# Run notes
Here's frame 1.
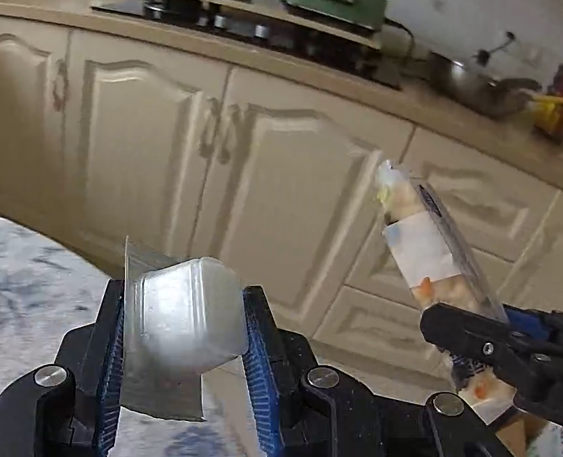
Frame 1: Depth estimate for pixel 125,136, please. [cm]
Roughly 96.1 cm.
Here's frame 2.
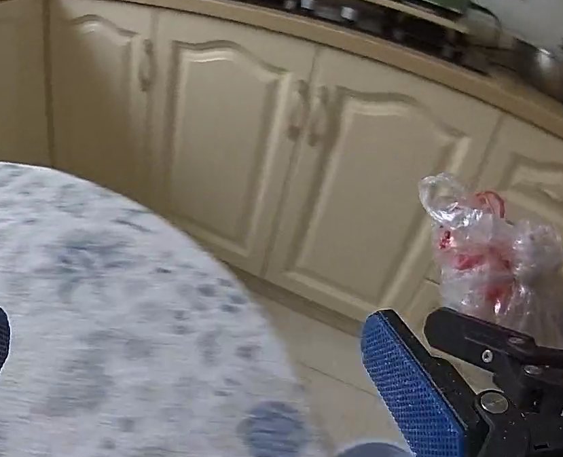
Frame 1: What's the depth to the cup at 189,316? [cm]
Roughly 10.5 cm.
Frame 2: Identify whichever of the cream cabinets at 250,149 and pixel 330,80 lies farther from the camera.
The cream cabinets at 250,149.
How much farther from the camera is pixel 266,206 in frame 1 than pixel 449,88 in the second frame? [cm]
21.5 cm.
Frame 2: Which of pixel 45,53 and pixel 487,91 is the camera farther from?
Pixel 45,53.
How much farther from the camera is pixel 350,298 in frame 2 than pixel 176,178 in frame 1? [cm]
18.5 cm.
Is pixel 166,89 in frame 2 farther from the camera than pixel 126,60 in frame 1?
Yes.
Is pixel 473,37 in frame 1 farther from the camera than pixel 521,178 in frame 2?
Yes.
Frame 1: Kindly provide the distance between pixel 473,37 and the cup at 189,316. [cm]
Roughly 138.7 cm.
